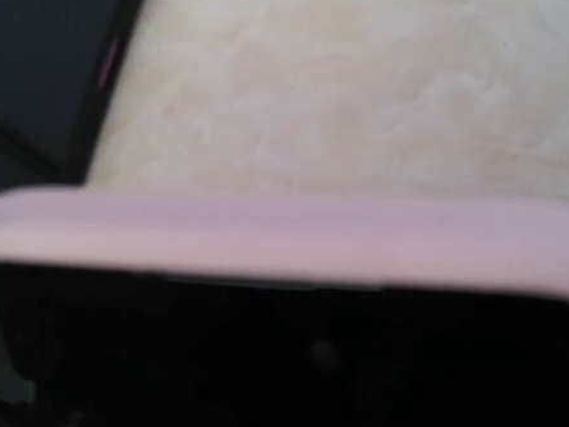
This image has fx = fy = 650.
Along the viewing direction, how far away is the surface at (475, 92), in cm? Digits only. 18.8
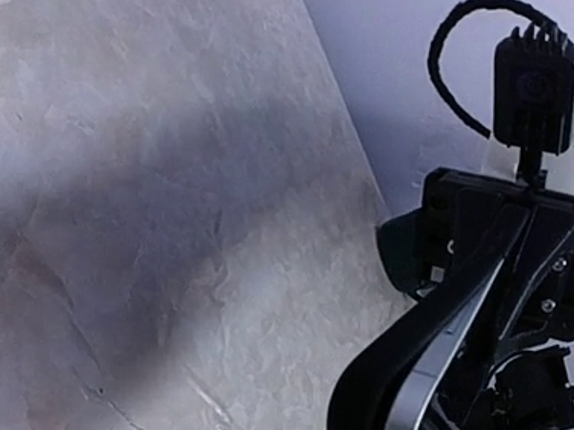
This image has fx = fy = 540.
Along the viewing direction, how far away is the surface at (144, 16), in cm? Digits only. 31.9
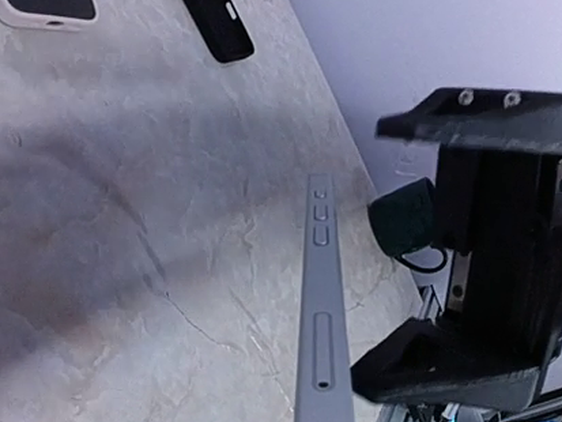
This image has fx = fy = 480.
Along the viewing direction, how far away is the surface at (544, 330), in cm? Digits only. 17.0
